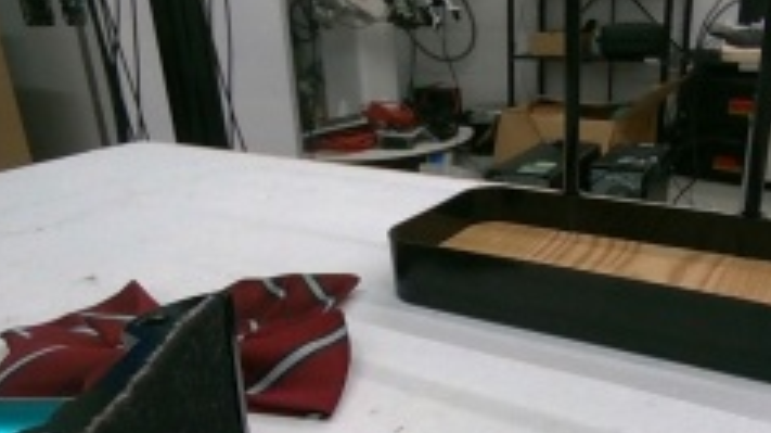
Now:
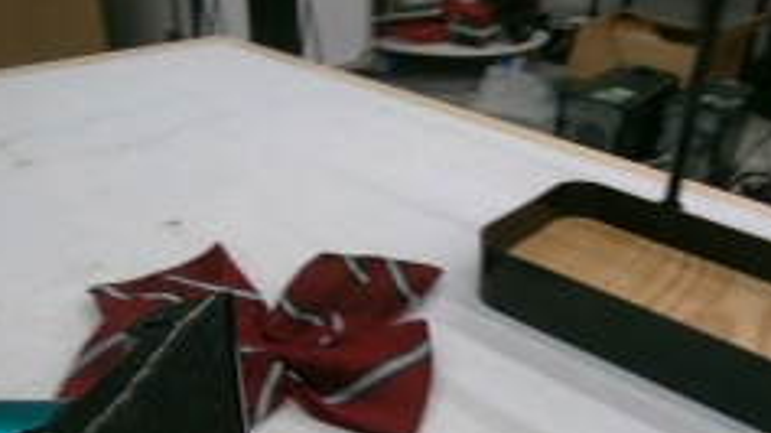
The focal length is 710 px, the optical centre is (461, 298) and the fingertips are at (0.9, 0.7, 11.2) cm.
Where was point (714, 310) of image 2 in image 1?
[625, 271]
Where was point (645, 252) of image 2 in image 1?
[555, 239]
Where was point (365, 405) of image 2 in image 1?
[283, 389]
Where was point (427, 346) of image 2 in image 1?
[343, 333]
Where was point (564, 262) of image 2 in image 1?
[478, 249]
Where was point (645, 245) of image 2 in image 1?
[555, 235]
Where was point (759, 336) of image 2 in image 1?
[671, 281]
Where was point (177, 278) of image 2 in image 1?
[92, 314]
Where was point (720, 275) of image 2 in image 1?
[628, 247]
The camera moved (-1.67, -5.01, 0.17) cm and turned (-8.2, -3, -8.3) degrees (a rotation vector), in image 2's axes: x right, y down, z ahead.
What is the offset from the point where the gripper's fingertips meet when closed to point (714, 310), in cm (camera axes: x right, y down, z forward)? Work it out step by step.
Same point in image 1: (625, 271)
Lens distortion: small
Without the rotation = (625, 271) rotated by (8.2, 3, 8.3) degrees = (677, 195)
Disparity in y = 195 - 310 = -115 px
Pixels from centre = 195 - 298 = -103 px
Depth = (focal length * move down - pixels from centre * move ahead) / disparity = (710 * (-5.01) - (-103) * 0.17) / (-115) = (-3557.1 - (-17.51)) / (-115) = -3539.59 / (-115) = 30.8 cm
Right of the camera = (x - centre x) * depth / focal length = (714 - 461) * 30.8 / 710 = 11.0 cm
Down from the camera = (y - centre y) * depth / focal length = (310 - 298) * 30.8 / 710 = 0.5 cm
From the fingertips = (right, down, depth) - fingertips = (11.0, 0.5, 30.8) - (0.9, 0.7, 11.2) = (10.1, -0.2, 19.6) cm
Is that point where the fingertips would close? no
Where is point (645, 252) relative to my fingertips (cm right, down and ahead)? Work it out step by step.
Same point in image 1: (555, 239)
Lens distortion: small
Without the rotation = (555, 239) rotated by (8.2, 3, 8.3) degrees = (611, 152)
Disparity in y = 152 - 252 = -100 px
Pixels from centre = 152 - 298 = -146 px
Depth = (focal length * move down - pixels from centre * move ahead) / disparity = (710 * (-5.01) - (-146) * 0.17) / (-100) = (-3557.1 - (-24.82)) / (-100) = -3532.28 / (-100) = 35.3 cm
Right of the camera = (x - centre x) * depth / focal length = (645 - 461) * 35.3 / 710 = 9.1 cm
Down from the camera = (y - centre y) * depth / focal length = (252 - 298) * 35.3 / 710 = -2.3 cm
From the fingertips = (right, down, depth) - fingertips = (9.1, -2.3, 35.3) - (0.9, 0.7, 11.2) = (8.2, -3.0, 24.1) cm
Is that point where the fingertips would close? no
